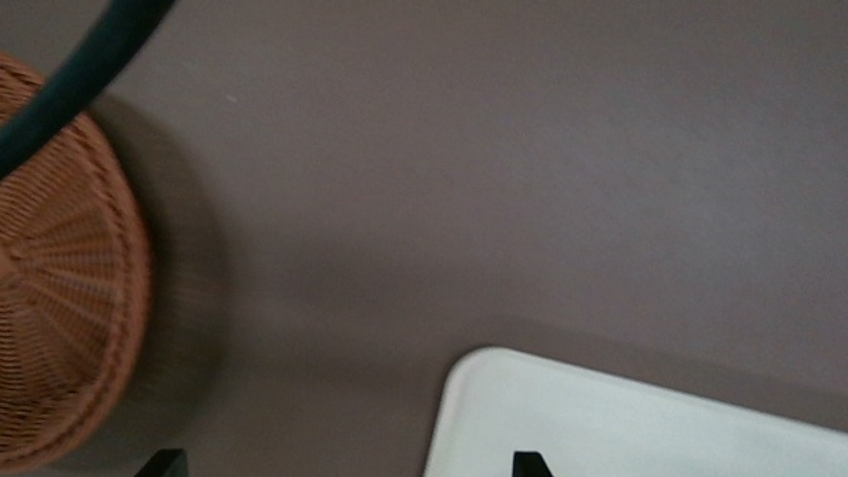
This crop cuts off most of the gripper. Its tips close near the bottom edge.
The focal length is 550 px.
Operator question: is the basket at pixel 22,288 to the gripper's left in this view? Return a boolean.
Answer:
True
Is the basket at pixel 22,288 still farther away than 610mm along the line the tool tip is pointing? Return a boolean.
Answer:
False
